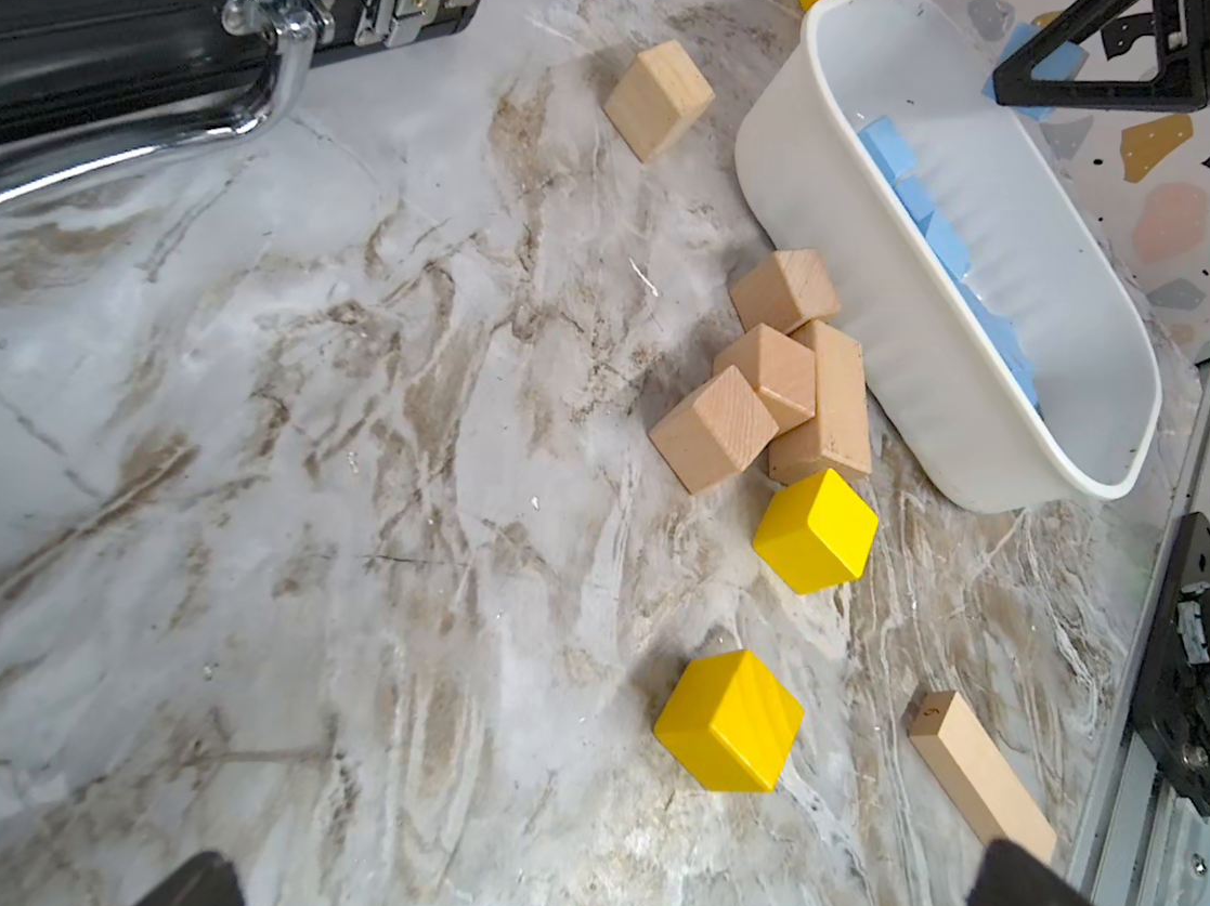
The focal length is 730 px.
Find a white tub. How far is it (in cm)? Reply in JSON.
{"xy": [882, 57], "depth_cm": 39.5}
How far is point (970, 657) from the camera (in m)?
0.335
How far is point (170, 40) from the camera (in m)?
0.187
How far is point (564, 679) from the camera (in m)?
0.227
